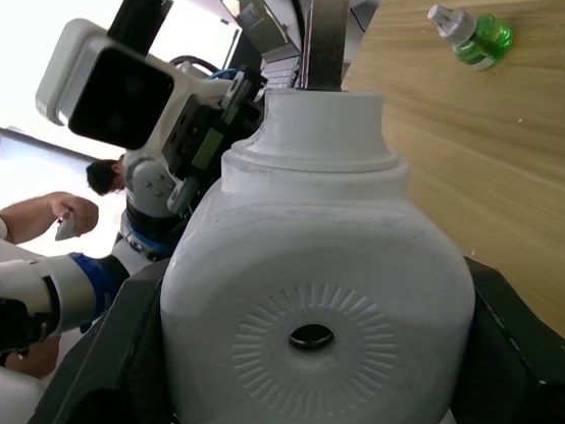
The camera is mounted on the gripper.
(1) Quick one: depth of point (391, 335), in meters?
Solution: ~0.071 m.
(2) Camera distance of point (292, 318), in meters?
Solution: ~0.070 m.
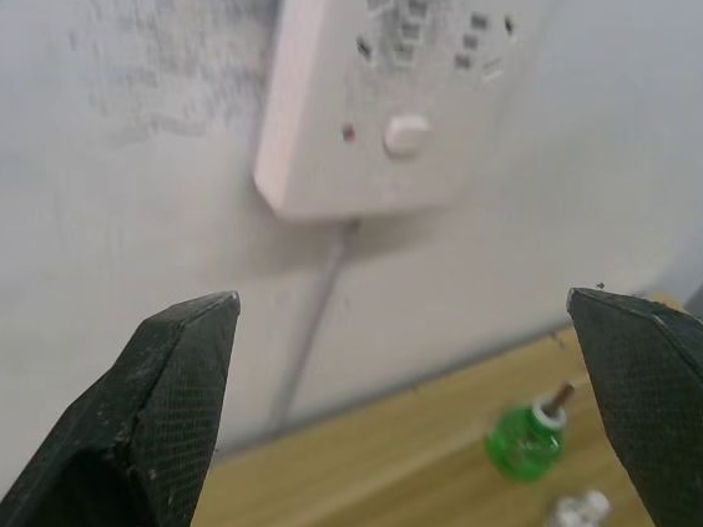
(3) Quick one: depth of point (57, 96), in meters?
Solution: ~0.141 m.
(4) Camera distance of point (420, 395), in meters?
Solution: ~0.351 m.
